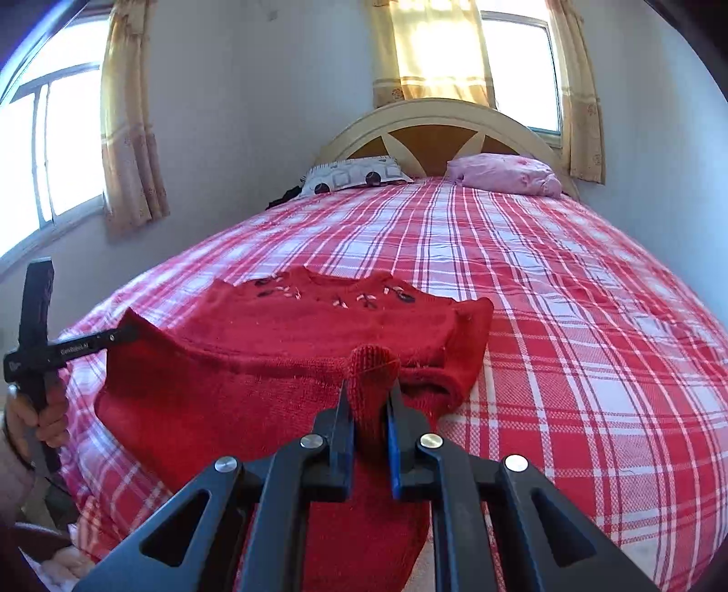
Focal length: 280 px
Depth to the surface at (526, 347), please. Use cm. Somewhere near 25.5 centimeters.
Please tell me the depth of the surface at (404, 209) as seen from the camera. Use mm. 849 millimeters.
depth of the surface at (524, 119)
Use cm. Approximately 128.9 centimeters.
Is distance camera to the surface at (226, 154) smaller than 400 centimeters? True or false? true
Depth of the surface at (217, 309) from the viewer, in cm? I'd say 35.4 centimeters.
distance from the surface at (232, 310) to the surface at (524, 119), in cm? Approximately 200.8 centimeters.
